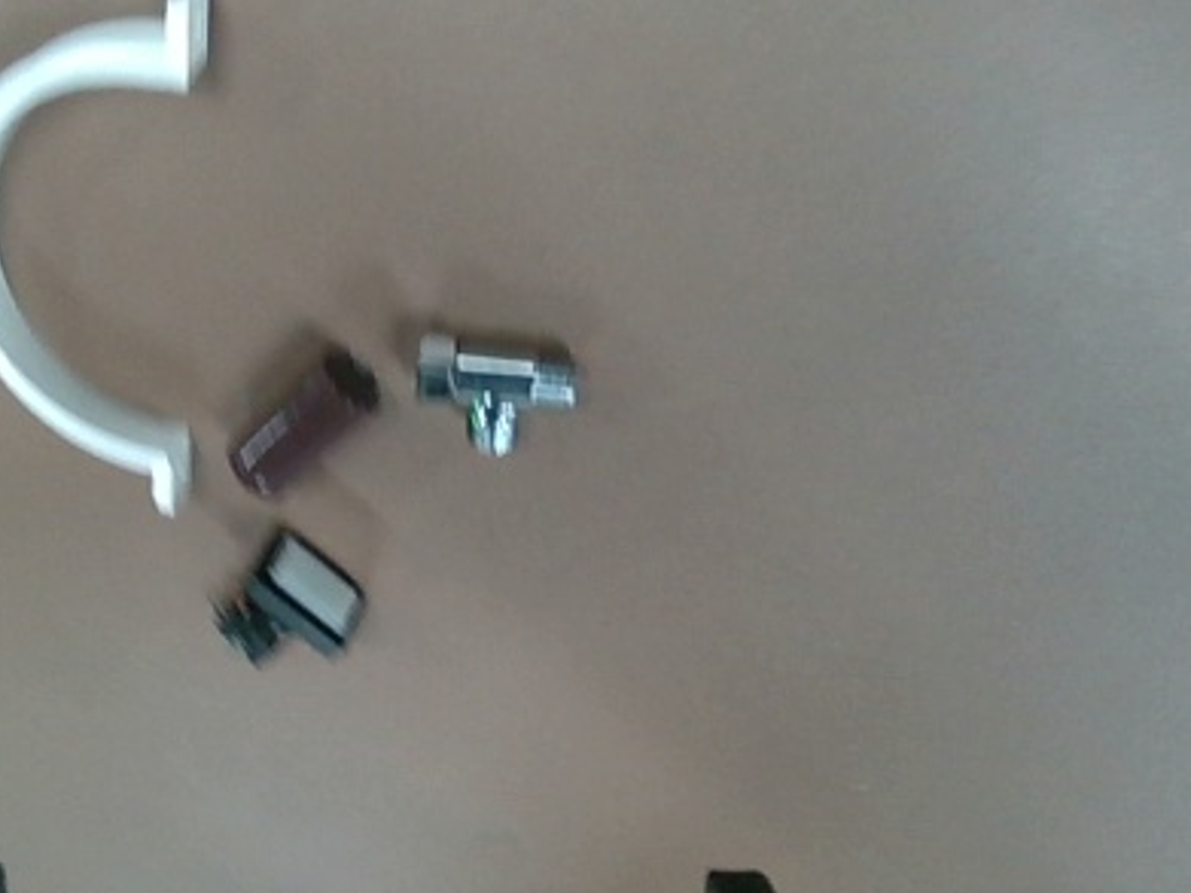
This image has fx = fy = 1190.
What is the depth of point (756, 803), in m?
0.548
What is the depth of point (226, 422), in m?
0.478
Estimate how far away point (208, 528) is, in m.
0.509
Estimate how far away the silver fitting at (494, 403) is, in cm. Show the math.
Actual span: about 4.1 cm
Endpoints: (489, 452), (501, 343)
Apparent span = sqrt((501 - 489)^2 + (452 - 343)^2) = 110 px
Depth = focal length * actual span / apparent span = 1190 * 4.1 / 110 = 44.4 cm
